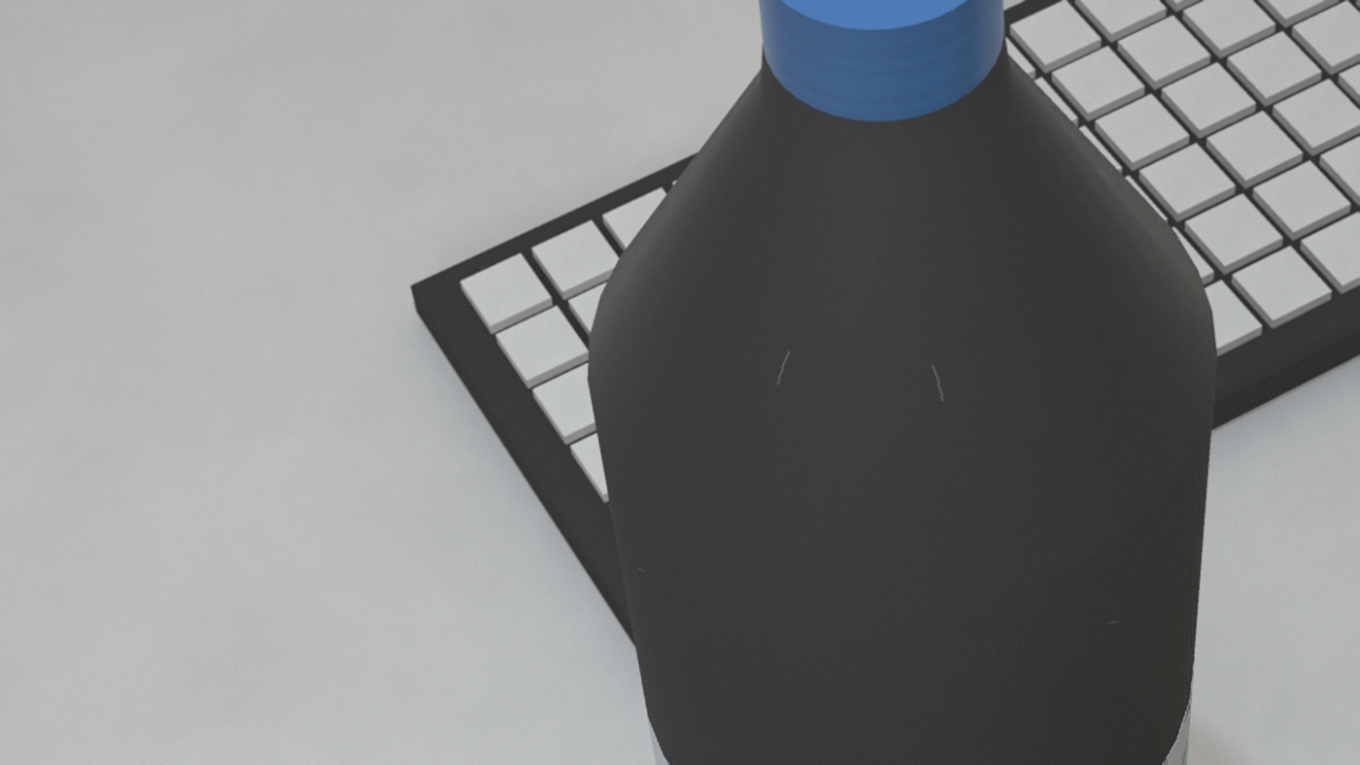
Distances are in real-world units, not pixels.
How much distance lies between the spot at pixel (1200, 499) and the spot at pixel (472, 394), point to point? 31.5cm
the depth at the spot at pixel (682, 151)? 78.0cm
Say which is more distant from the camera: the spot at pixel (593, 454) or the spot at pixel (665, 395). The spot at pixel (593, 454)
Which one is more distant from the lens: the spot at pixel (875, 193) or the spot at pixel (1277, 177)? The spot at pixel (1277, 177)
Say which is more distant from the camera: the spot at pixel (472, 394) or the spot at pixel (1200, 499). The spot at pixel (472, 394)
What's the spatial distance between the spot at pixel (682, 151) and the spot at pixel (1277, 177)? 14.7cm
